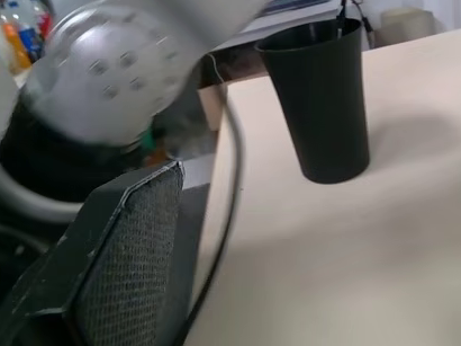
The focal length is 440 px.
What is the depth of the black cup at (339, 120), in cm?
36.2
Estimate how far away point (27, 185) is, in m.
0.201
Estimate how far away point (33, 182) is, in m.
0.200
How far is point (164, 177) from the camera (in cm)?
9.1
